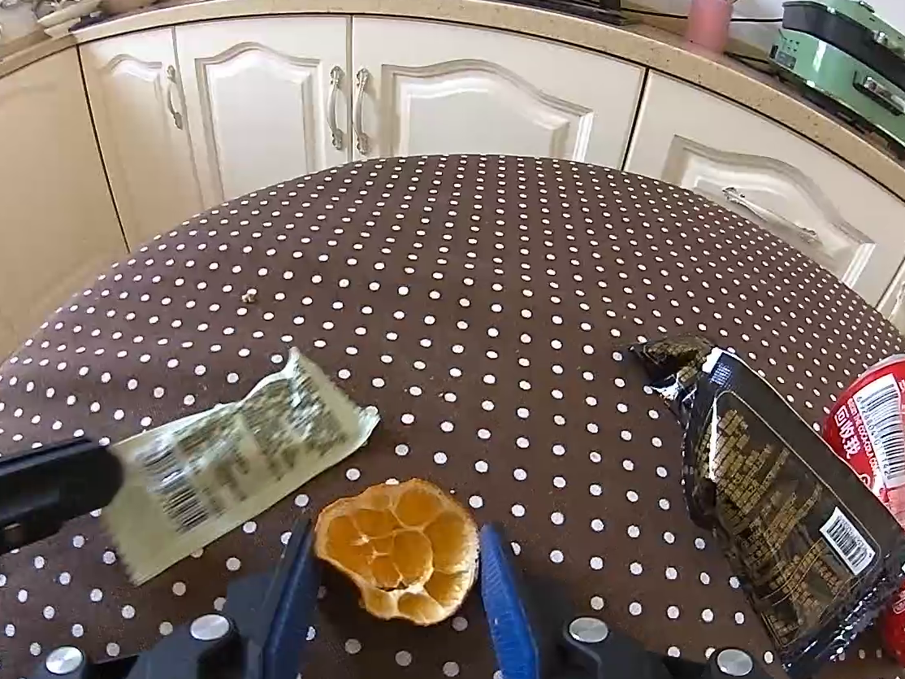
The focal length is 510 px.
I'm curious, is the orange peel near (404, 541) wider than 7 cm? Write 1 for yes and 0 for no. 0
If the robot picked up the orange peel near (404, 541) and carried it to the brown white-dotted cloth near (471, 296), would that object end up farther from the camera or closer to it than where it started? Farther.
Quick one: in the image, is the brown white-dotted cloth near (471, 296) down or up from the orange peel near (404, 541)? Up.
